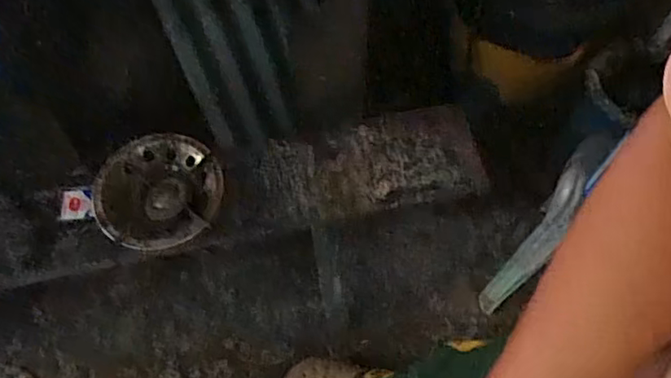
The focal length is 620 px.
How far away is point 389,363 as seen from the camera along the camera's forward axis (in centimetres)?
132.6

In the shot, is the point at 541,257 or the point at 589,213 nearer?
the point at 589,213

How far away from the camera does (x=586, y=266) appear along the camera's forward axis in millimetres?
364

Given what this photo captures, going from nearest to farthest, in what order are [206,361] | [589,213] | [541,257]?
[589,213], [541,257], [206,361]

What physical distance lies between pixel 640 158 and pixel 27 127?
972 mm

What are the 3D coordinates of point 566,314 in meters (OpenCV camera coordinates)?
(0.137, 0.074, 0.367)

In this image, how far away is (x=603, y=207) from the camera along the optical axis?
0.360 meters

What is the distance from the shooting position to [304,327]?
129.9 centimetres

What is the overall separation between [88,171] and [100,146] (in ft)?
0.162

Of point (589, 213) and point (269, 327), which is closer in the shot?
point (589, 213)

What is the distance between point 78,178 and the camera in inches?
42.24

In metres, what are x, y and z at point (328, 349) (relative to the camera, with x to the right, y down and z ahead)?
(-0.015, 0.341, 1.324)

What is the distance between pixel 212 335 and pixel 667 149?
109.9 cm

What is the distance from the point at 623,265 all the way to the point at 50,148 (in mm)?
958

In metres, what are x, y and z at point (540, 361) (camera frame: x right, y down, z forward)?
(0.122, 0.103, 0.370)

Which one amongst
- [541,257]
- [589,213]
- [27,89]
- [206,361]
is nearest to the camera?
[589,213]

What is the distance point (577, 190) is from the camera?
3.370 feet

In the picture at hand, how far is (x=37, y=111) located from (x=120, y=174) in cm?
17.0

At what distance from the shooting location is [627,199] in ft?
1.158

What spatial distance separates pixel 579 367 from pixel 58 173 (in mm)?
938

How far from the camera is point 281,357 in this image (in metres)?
1.305

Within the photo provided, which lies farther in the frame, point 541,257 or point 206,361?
point 206,361

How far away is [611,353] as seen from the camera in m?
0.362
